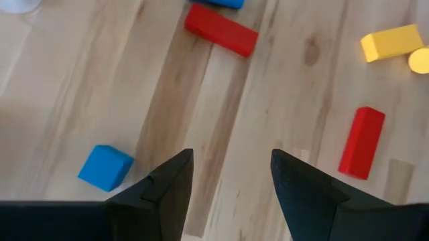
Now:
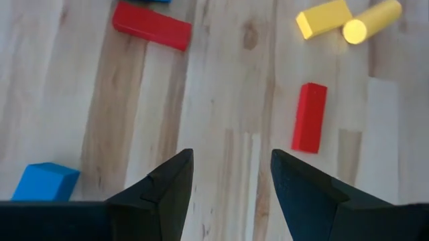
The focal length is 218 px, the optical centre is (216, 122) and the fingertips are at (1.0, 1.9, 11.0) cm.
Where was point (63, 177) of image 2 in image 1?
[123, 161]
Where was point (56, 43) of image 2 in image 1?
[130, 35]
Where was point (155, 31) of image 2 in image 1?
[222, 35]
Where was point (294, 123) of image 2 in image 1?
[345, 145]
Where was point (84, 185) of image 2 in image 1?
[136, 173]
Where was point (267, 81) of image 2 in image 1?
[324, 99]
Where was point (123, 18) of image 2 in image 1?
[194, 19]
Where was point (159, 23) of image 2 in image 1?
[227, 29]
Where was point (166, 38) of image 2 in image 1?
[231, 44]
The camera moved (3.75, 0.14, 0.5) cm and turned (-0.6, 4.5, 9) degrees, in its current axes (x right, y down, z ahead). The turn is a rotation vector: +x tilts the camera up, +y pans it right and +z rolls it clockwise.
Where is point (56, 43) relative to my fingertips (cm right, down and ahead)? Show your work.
In image 1: (130, 35)
Lens distortion: small
Without the rotation = (130, 35) rotated by (0.6, -4.5, -9) degrees = (96, 46)
Shift in x = 96 - 56 = 40 px
Pixels from centre = 96 - 216 = -120 px
Depth = (focal length * move right - pixels from centre * move ahead) / shift = (218 * 3.75 - (-120) * 0.5) / 40 = (817.5 - (-60)) / 40 = 877.5 / 40 = 21.9 cm
Right of the camera ~ -16.3 cm
Down from the camera ~ -8.1 cm
From the fingertips = (right, down, depth) - fingertips = (-16.3, -8.1, 21.9) - (1.0, 1.9, 11.0) = (-17.3, -10.0, 10.9) cm
Would closing now pinch that exact spot? no
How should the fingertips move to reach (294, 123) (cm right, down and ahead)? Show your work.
In image 1: (345, 145)
Lens distortion: small
Without the rotation = (345, 145) rotated by (0.6, -4.5, -9) degrees = (325, 124)
Shift in x = 325 - 294 = 31 px
Pixels from centre = 325 - 216 = 109 px
Depth = (focal length * move right - pixels from centre * move ahead) / shift = (218 * 3.75 - 109 * 0.5) / 31 = (817.5 - 54.5) / 31 = 763 / 31 = 24.6 cm
Right of the camera = (x - centre x) * depth / focal length = (294 - 216) * 24.6 / 218 = 8.8 cm
Down from the camera = (y - centre y) * depth / focal length = (123 - 122) * 24.6 / 218 = 0.1 cm
From the fingertips = (right, down, depth) - fingertips = (8.8, 0.1, 24.6) - (1.0, 1.9, 11.0) = (7.8, -1.8, 13.6) cm
Would closing now pinch that exact spot? no
